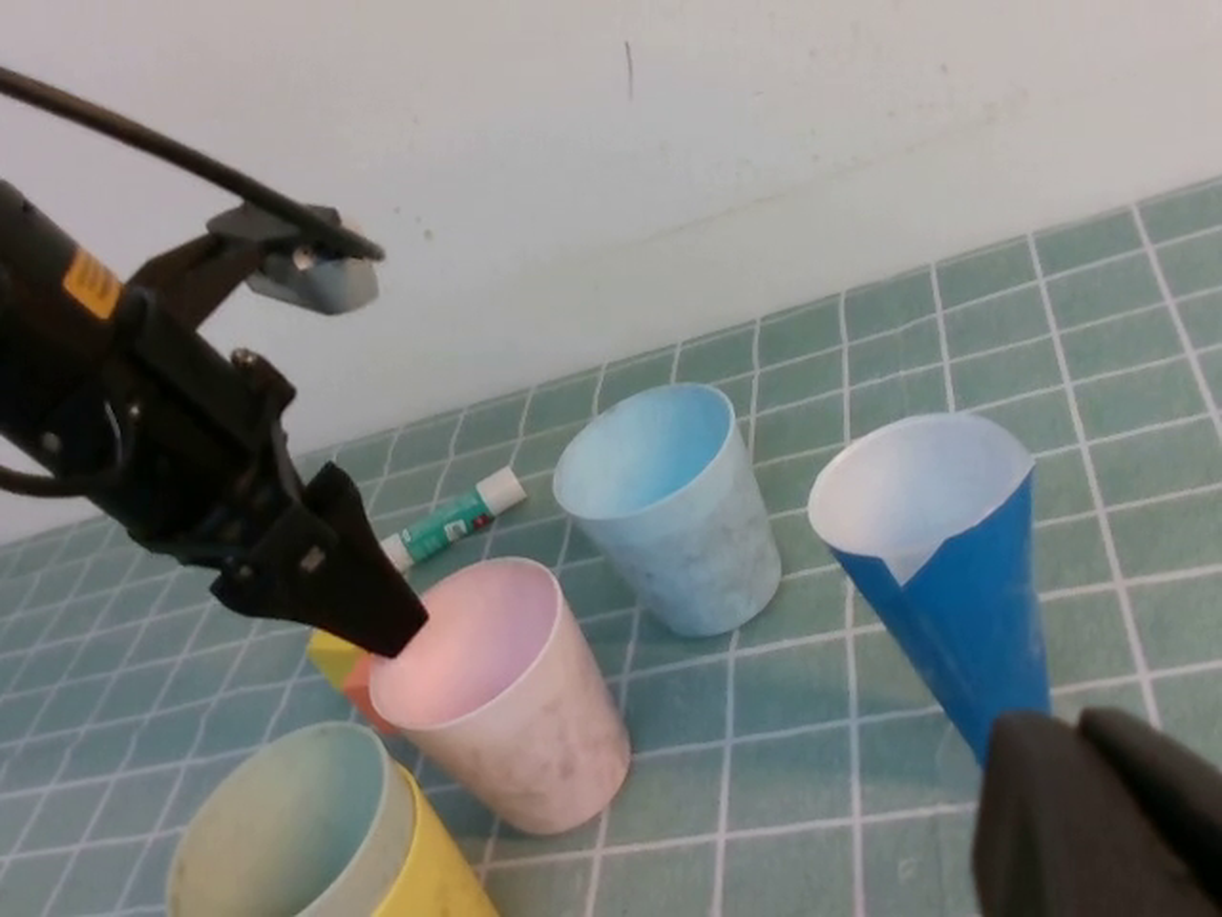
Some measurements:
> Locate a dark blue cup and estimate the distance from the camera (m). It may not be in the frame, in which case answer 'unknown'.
(x=948, y=572), 0.30 meters
